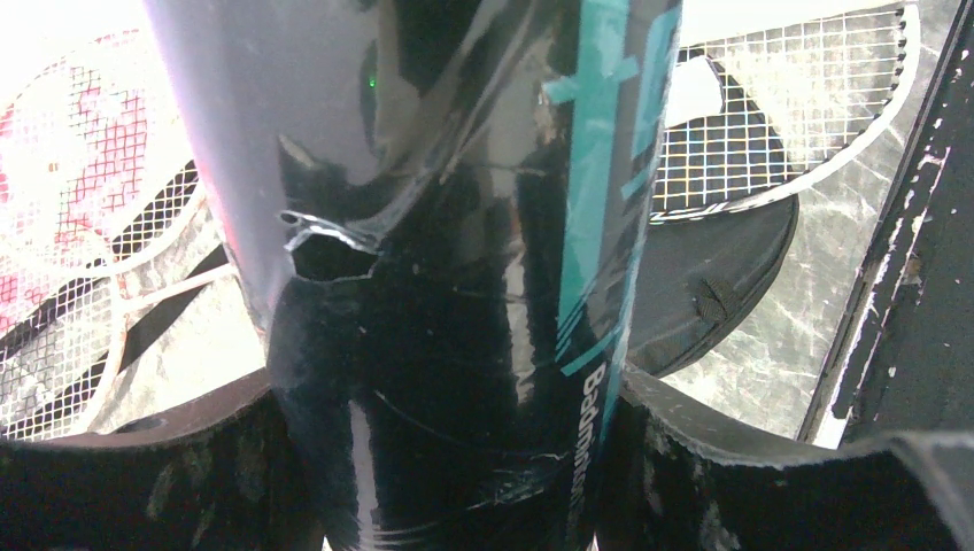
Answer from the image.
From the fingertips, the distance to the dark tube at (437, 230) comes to 0.096m.
